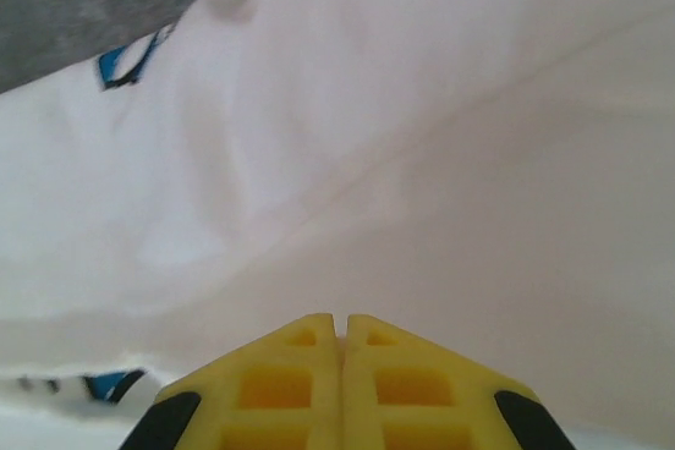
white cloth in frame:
yes
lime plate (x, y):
not in view
